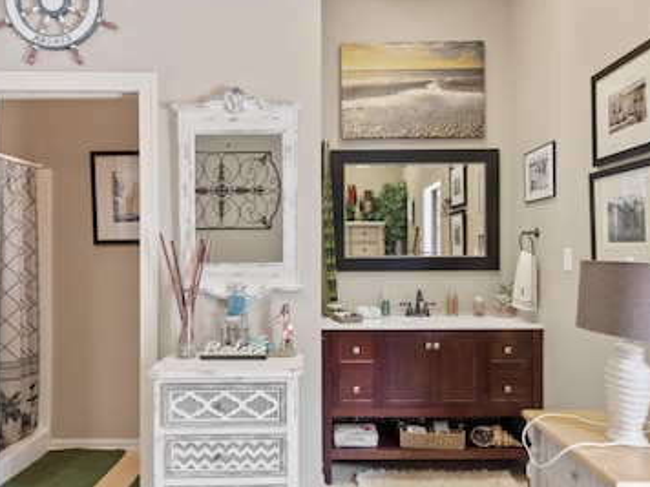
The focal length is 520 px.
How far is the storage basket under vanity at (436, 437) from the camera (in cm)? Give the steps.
Edge pixels: (398, 436), (466, 436)
Real size ≈ 39.7 cm
Apparent size = 466 - 398 = 68 px
Depth = focal length · real size / apparent size = 520 · 39.7 / 68 = 303.6 cm
